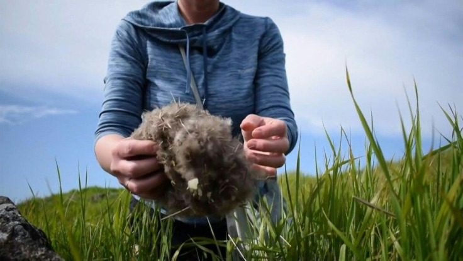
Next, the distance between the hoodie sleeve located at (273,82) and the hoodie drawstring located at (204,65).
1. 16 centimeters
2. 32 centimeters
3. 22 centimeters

1

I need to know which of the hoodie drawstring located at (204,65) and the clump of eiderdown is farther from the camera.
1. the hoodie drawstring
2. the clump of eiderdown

1

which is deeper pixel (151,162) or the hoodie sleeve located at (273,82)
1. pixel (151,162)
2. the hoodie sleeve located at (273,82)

2

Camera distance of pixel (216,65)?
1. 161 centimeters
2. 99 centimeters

1

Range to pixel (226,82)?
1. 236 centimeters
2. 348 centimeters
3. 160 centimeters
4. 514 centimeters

3

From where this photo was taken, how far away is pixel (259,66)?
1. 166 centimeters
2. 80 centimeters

1

